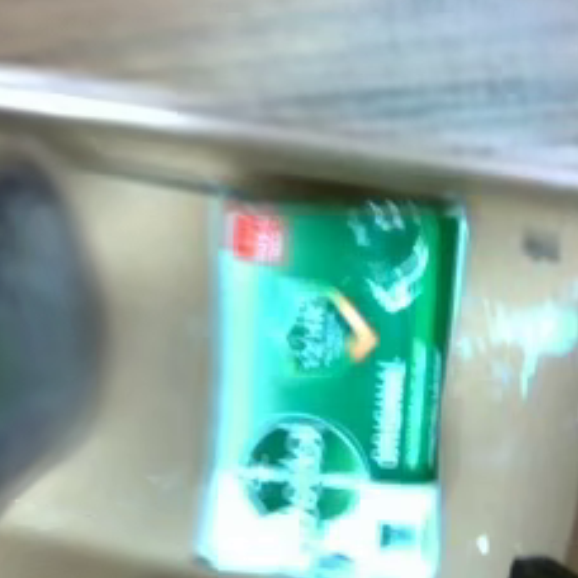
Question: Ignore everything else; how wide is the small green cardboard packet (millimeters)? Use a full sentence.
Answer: The real-world width of the small green cardboard packet is close to 51 mm.

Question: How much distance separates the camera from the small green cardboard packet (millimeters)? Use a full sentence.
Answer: From the viewpoint of this photo, the small green cardboard packet is 185 mm away.

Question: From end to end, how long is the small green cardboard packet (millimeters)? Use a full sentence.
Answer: End to end, the small green cardboard packet spans about 86 mm.

